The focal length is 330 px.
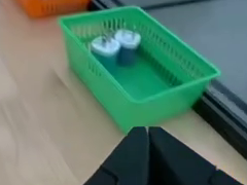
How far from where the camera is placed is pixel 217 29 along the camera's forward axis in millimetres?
2359

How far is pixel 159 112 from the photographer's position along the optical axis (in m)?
0.335

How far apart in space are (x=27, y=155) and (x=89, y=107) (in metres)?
0.086

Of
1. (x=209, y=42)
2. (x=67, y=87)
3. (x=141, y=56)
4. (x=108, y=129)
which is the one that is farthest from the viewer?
(x=209, y=42)

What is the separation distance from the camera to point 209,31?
2314 mm

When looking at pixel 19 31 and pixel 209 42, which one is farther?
pixel 209 42

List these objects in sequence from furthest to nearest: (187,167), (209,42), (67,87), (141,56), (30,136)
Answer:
(209,42)
(141,56)
(67,87)
(30,136)
(187,167)

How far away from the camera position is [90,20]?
0.387 m

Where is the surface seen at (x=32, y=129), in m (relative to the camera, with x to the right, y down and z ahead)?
(-0.087, 0.035, 0.315)

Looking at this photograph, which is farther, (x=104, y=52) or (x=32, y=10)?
(x=32, y=10)

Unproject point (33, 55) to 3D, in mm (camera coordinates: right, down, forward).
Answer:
(-110, -46, 402)

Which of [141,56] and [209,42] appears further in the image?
[209,42]

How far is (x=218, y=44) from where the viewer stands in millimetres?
2196

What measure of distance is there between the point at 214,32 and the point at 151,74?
203.5cm

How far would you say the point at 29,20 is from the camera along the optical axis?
46.2cm

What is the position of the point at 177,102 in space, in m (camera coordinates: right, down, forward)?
(0.054, 0.010, 0.337)

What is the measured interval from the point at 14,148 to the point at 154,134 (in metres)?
0.226

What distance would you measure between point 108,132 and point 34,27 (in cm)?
20.8

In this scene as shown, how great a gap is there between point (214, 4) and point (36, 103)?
101.31 inches

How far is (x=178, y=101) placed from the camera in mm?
336

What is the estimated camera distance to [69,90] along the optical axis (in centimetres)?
36.4

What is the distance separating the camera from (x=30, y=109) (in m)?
0.333

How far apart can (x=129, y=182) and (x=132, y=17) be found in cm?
36.0
